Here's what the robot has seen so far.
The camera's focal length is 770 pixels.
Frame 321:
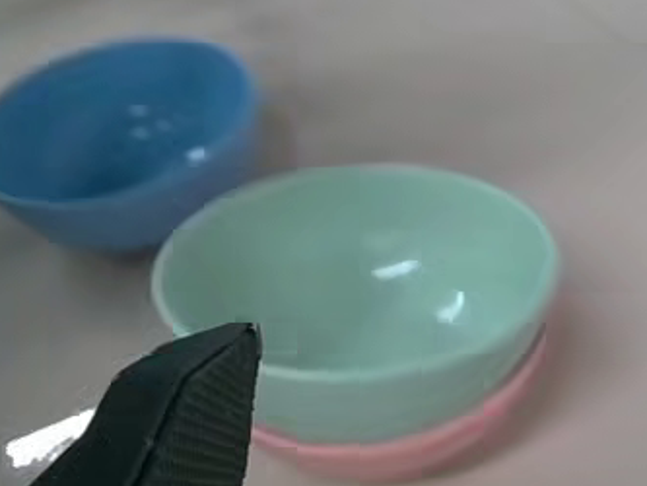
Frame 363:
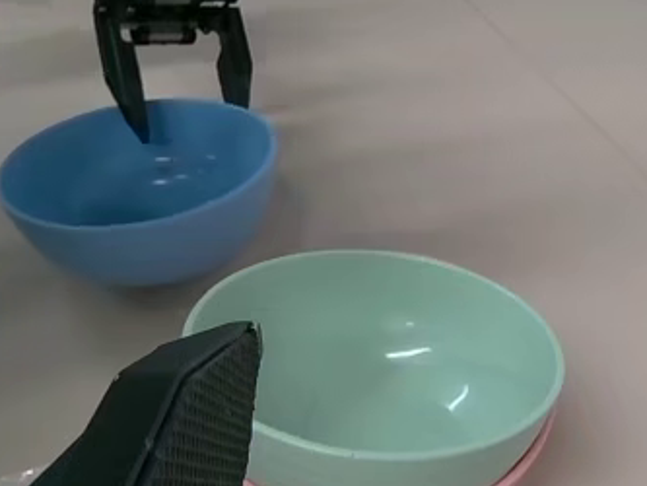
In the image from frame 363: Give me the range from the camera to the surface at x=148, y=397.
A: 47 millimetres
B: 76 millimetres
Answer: B
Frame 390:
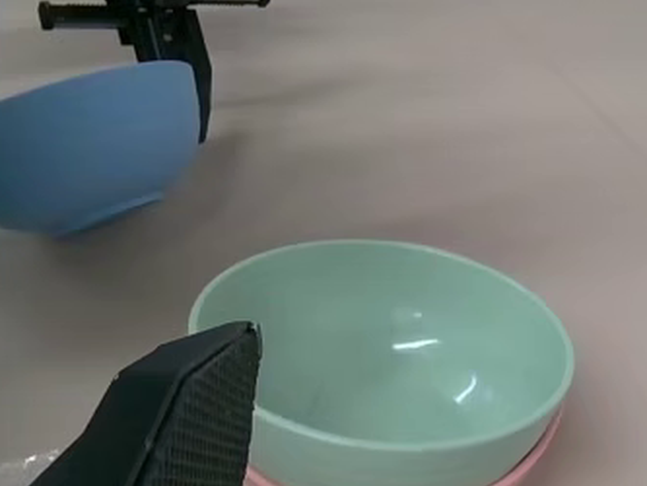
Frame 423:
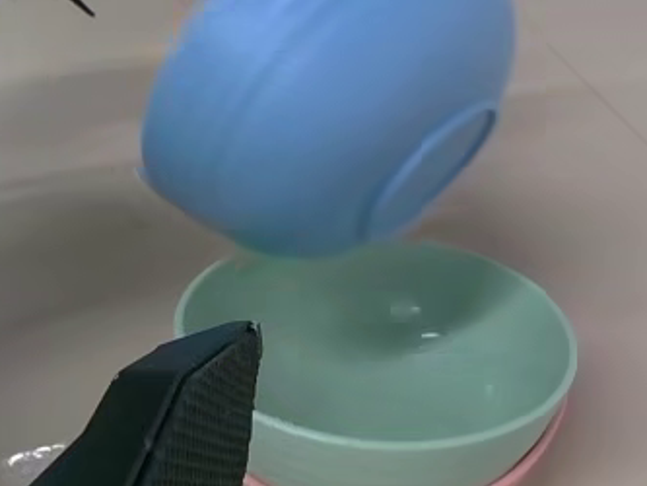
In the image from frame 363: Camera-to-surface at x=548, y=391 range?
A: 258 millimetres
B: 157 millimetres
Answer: A
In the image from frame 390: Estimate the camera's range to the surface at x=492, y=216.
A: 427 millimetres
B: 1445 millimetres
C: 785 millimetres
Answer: A
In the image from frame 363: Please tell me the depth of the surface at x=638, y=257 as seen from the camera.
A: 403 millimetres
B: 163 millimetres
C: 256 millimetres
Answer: A
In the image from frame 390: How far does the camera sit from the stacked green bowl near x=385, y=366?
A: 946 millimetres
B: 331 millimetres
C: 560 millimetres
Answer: B
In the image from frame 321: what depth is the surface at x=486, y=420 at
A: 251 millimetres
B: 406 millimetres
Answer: A
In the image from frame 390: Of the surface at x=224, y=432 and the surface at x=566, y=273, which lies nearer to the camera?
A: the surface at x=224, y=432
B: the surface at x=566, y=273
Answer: A
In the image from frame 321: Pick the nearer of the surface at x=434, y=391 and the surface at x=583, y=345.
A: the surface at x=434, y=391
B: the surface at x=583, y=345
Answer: A
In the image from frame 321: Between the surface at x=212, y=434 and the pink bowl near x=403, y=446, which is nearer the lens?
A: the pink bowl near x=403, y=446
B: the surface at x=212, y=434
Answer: B
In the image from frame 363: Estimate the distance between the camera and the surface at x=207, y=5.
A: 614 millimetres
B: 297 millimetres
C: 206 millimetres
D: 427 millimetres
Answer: D
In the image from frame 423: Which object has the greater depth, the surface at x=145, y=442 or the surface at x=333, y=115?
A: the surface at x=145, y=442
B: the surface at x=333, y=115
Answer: B
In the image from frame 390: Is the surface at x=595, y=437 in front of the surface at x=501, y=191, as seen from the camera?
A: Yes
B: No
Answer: A
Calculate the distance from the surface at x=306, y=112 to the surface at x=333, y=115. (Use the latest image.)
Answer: 8 millimetres
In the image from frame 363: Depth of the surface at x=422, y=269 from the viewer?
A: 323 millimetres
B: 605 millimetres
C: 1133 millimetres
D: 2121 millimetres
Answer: A
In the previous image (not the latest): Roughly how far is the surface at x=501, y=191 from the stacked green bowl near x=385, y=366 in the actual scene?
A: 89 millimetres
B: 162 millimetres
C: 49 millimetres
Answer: B
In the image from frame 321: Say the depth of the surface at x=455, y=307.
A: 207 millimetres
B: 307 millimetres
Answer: B
